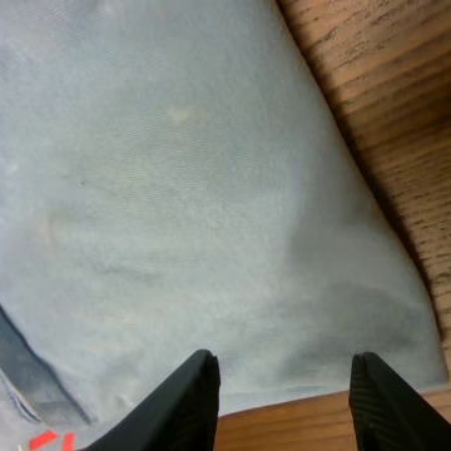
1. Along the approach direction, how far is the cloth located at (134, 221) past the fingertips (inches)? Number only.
3.4
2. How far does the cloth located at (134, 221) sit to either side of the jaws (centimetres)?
left by 6.4
